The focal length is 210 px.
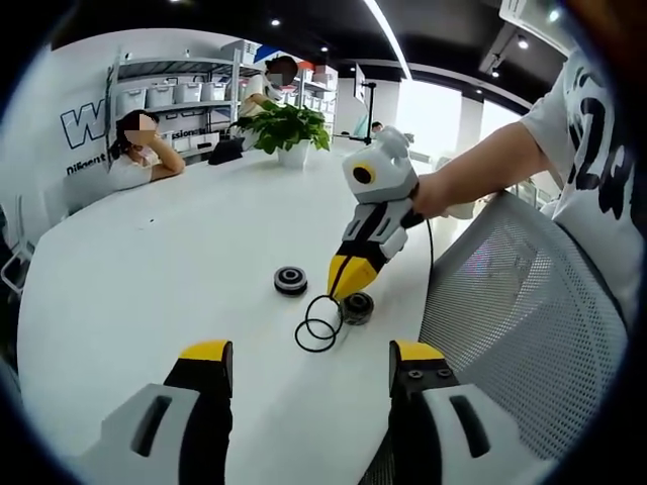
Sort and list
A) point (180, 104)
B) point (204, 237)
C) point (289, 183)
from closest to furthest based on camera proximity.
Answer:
point (204, 237) → point (289, 183) → point (180, 104)

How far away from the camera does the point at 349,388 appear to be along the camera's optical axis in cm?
16.8

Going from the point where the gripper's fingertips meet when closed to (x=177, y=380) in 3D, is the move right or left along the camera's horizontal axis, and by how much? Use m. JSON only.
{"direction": "left", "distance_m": 0.061}

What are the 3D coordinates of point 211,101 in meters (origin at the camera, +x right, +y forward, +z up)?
(-1.149, 1.694, 1.540)

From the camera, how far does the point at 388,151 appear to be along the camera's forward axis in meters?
0.209

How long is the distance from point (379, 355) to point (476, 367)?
4.77 inches

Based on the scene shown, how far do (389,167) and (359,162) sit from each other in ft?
0.110

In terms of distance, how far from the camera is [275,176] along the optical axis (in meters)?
0.749

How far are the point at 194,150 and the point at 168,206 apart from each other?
191.4cm

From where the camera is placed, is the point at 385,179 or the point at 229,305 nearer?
the point at 385,179

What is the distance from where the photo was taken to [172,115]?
5.899 ft

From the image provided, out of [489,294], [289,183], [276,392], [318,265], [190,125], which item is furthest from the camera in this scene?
[190,125]

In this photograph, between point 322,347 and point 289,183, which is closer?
point 322,347

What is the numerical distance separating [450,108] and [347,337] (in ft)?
18.673

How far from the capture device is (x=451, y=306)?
0.814 feet

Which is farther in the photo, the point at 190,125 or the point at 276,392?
the point at 190,125

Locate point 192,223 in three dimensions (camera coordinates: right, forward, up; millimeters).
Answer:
(-278, 410, 48)

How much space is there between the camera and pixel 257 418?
134 mm

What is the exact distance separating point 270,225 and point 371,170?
260 millimetres

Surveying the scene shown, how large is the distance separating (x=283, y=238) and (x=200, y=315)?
0.666ft

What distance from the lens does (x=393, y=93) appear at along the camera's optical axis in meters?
4.047

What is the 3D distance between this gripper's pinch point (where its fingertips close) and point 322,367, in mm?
94

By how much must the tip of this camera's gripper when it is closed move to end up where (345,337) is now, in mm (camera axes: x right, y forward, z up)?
(25, 103, -42)

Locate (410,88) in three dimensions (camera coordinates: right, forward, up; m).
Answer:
(2.211, 3.804, 3.809)

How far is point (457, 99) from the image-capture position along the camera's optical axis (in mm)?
3420

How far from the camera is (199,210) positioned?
46.8 centimetres

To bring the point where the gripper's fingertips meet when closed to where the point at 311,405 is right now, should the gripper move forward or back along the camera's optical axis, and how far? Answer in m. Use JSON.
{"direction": "forward", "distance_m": 0.036}
